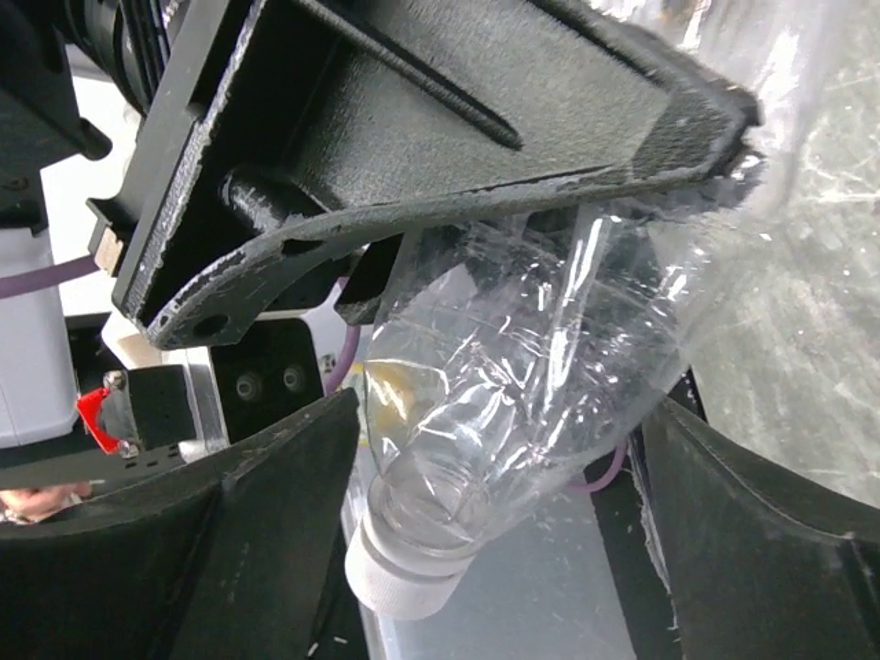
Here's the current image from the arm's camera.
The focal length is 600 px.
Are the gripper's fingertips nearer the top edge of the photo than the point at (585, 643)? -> yes
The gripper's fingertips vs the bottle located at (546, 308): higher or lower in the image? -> lower
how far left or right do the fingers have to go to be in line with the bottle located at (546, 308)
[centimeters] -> right: 1.2 centimeters
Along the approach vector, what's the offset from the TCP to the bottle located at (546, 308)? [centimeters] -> 1.7 centimeters
